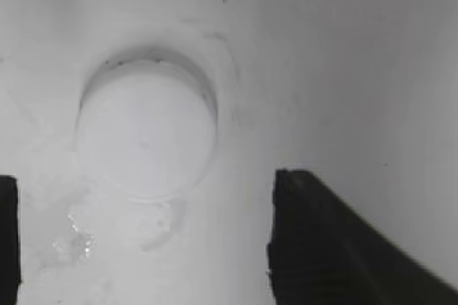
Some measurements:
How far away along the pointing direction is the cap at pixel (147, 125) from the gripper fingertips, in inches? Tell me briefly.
Around 1.8 in to go.
